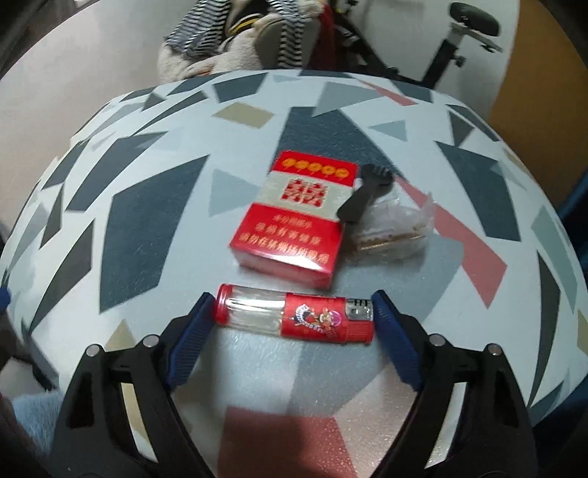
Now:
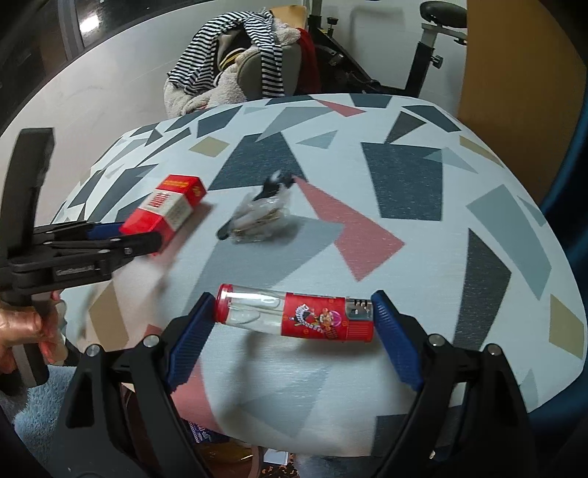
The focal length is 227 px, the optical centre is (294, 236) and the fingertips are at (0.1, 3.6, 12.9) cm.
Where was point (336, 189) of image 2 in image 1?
[440, 197]
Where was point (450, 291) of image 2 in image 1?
[535, 313]
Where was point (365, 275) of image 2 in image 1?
[490, 301]
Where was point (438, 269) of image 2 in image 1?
[528, 292]
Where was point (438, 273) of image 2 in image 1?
[529, 296]
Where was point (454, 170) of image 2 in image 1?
[513, 186]
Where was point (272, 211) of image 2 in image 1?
[417, 227]
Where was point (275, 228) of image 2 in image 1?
[415, 247]
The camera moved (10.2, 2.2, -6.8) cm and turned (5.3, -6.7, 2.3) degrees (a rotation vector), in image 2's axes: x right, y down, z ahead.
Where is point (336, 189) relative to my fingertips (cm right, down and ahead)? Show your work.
Match in image 1: (440, 197)
Lens distortion: too large to triangulate
Estimated depth ≈ 22.0 cm
Right of the camera = (x - centre x) · depth / focal length = (336 - 294) · 22.0 / 227 = 4.1 cm
Down from the camera = (y - centre y) · depth / focal length = (189 - 236) · 22.0 / 227 = -4.6 cm
From the fingertips = (right, down, depth) - fingertips = (4.1, -4.6, 22.0) - (0.1, 3.6, 12.9) = (4.0, -8.2, 9.1) cm
Between the fingers? no
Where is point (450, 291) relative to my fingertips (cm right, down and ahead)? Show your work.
Match in image 1: (535, 313)
Lens distortion: too large to triangulate
Estimated depth ≈ 13.5 cm
Right of the camera ≈ 11.5 cm
Down from the camera ≈ 4.1 cm
From the fingertips = (right, down, depth) - fingertips = (11.5, 4.1, 13.5) - (0.1, 3.6, 12.9) = (11.4, 0.5, 0.6) cm
Between the fingers? no
